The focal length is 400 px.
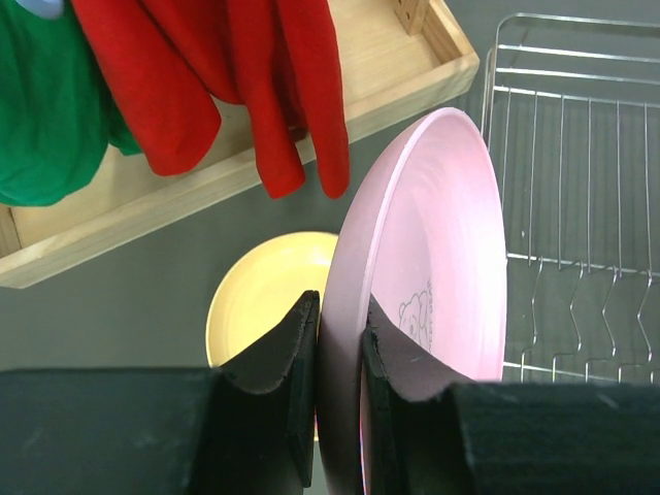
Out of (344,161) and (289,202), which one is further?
(289,202)

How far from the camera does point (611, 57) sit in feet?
1.570

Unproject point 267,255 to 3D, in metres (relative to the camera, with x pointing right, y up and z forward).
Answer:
(-0.071, -0.007, 0.421)

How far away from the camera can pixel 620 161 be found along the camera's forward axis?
45.4 cm

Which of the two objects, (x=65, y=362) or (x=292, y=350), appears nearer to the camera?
(x=292, y=350)

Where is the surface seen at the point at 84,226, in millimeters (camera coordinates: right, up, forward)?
(-258, 22, 410)

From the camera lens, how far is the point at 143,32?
0.590 feet

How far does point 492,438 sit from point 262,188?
0.454m

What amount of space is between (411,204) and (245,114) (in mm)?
346

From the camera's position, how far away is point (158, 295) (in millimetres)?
442

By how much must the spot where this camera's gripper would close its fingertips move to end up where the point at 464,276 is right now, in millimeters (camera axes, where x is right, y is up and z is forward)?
(71, 3, 74)

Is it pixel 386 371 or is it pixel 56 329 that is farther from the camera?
pixel 56 329

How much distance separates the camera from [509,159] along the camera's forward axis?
0.461 metres

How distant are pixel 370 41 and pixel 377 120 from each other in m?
0.122

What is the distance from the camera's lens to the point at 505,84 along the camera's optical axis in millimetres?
483

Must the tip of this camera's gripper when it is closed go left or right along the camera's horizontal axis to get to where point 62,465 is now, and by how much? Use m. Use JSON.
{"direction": "left", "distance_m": 0.022}

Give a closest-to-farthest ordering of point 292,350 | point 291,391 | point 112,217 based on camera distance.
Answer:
point 291,391, point 292,350, point 112,217

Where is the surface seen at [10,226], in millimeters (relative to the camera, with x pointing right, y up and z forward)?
(-371, 25, 455)

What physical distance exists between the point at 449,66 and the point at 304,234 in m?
0.239

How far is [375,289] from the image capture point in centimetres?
15.8

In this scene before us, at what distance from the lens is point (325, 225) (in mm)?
452

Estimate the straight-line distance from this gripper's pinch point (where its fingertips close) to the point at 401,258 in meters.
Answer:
0.045

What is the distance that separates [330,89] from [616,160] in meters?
0.387

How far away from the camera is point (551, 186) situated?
0.451 m

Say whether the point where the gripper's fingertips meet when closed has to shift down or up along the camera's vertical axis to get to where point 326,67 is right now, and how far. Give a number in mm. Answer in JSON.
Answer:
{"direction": "up", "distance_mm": 121}

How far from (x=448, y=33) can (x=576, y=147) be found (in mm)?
197

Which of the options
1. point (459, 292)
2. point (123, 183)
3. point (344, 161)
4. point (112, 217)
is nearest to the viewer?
point (459, 292)
